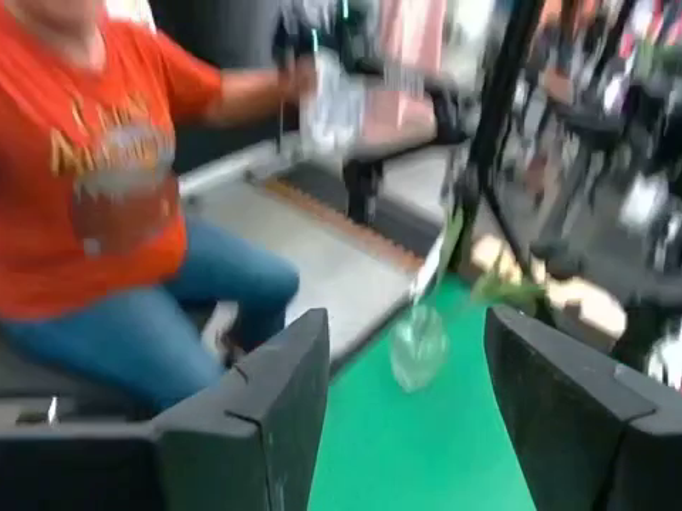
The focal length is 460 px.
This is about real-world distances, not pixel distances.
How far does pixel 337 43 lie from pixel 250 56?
1719 mm

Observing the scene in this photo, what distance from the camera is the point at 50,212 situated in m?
0.770

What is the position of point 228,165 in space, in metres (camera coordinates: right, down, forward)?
(-0.671, -0.538, 2.771)

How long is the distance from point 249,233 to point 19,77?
1754mm

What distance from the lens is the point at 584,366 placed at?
72 mm

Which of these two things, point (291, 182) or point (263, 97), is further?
point (291, 182)

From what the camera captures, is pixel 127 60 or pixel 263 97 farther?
pixel 263 97

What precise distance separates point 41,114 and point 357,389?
0.629 metres

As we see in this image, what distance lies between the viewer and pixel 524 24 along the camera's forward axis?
66.1cm

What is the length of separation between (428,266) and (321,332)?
831 mm

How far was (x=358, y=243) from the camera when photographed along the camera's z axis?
2.440m

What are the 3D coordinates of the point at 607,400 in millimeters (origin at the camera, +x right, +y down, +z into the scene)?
(36, 20, 62)

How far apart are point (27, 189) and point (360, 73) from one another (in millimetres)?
629

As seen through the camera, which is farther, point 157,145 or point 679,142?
point 157,145

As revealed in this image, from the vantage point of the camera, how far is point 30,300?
0.861m

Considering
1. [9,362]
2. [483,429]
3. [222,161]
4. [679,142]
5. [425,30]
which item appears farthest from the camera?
[425,30]

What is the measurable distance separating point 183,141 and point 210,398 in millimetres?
2628

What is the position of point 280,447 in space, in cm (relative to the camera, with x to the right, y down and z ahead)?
(-0.9, 2.8, 6.7)

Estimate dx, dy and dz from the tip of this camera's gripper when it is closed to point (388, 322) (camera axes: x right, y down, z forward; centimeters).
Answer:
(7.4, 10.6, 74.0)

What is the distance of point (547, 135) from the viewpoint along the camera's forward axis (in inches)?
90.25

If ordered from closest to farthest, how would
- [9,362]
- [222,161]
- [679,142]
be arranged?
[679,142]
[9,362]
[222,161]

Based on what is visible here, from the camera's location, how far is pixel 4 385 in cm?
85.8

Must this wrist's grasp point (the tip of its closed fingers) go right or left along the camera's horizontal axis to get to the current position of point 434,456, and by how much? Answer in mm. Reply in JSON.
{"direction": "right", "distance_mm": 118}

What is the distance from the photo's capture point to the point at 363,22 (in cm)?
92.3

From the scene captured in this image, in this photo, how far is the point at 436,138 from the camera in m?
0.889

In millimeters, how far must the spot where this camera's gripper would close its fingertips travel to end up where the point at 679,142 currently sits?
676

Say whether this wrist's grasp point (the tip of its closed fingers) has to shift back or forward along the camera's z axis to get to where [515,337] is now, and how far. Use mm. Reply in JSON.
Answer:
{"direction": "back", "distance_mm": 23}
